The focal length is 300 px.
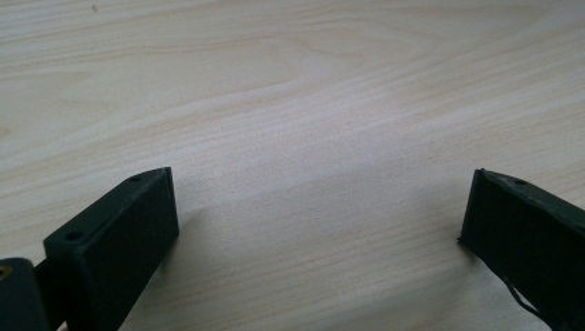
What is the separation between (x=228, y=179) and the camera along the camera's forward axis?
0.108 m

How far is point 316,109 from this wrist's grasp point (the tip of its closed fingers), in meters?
0.031

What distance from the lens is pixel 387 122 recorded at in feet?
0.387

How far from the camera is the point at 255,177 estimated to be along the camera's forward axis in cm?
10.8

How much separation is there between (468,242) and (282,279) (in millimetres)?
60

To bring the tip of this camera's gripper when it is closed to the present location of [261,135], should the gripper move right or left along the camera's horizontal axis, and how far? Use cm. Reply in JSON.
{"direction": "left", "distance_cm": 2.2}

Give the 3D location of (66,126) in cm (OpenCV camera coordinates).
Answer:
(-9.0, -1.6, 11.8)

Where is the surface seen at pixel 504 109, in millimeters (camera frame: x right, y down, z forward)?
(86, -23, 120)

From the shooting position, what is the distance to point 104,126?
11.8cm

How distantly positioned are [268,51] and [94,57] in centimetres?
7.9

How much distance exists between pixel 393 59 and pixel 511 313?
4.06 inches

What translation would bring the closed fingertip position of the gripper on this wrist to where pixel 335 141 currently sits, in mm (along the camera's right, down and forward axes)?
(7, -17, 1)

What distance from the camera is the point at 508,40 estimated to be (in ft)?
0.453

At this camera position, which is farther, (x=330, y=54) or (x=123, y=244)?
(x=330, y=54)

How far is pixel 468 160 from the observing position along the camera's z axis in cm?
11.0

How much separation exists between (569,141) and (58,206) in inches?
7.44

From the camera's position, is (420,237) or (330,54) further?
(330,54)

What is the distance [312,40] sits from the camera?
13.8 cm

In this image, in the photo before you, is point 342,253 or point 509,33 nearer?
point 342,253

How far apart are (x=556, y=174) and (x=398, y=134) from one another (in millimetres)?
58

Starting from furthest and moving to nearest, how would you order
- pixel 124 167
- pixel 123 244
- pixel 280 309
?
1. pixel 124 167
2. pixel 280 309
3. pixel 123 244

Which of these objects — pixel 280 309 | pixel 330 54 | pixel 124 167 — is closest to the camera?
pixel 280 309

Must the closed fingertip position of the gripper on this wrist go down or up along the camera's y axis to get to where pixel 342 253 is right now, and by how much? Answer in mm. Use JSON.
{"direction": "down", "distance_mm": 21}

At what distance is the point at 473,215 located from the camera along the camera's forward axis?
0.079 meters

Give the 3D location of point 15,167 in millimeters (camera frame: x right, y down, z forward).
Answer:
(-103, 1, 110)

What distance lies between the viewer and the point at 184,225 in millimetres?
100
